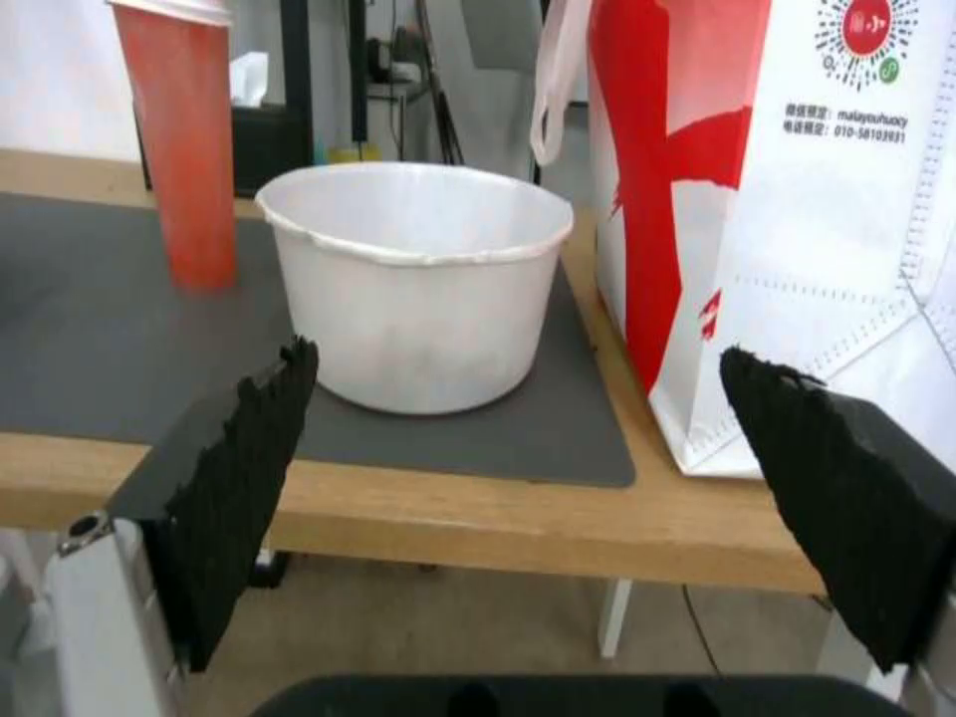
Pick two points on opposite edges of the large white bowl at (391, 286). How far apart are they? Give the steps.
Actual span ~ 16.9 cm
Endpoints: (284, 280), (547, 297)
Span in pixels = sqrt((547 - 284)**2 + (297 - 280)**2) = 264 px
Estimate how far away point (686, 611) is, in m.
1.282
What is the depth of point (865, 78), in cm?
22.4
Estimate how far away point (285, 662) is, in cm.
109.1
